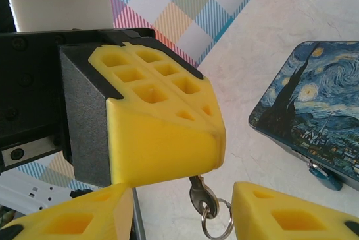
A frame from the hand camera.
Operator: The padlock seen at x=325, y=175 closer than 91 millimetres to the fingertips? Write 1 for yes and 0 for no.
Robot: 0
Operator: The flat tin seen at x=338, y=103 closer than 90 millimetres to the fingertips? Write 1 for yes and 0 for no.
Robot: 0
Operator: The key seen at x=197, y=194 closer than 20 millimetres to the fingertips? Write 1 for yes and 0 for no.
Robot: 1
